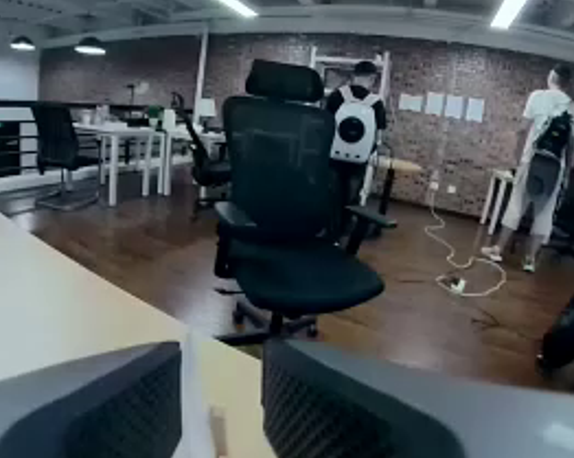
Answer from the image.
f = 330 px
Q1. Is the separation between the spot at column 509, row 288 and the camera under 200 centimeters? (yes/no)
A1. No.

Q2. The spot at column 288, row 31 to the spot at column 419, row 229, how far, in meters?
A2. Roughly 3.088 meters.

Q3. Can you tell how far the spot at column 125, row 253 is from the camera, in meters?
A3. Roughly 2.015 meters.

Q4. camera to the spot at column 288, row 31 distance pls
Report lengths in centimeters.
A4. Roughly 414.0 centimeters.

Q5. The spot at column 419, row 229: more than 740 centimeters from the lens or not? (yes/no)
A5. No.

